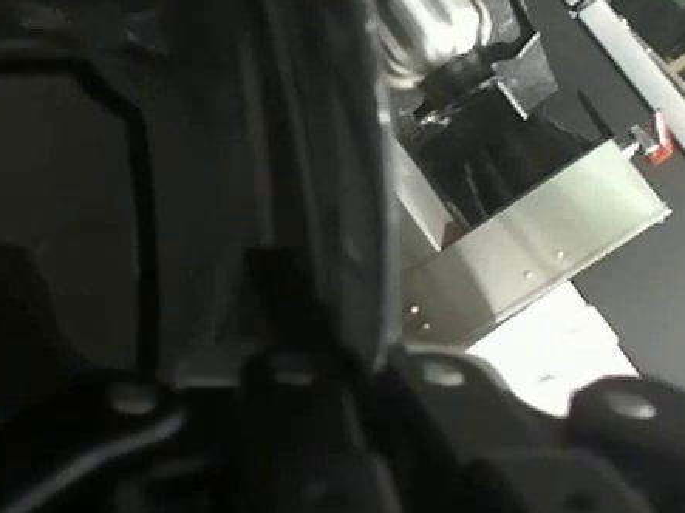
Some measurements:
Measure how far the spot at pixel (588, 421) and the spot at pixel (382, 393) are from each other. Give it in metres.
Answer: 0.022
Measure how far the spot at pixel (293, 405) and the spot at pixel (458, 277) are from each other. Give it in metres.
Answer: 1.411
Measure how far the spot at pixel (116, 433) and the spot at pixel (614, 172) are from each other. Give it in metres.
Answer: 1.420
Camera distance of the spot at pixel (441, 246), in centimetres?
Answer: 153.5
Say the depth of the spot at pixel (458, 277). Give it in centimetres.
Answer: 152.7
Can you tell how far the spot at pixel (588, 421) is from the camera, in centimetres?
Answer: 13.0
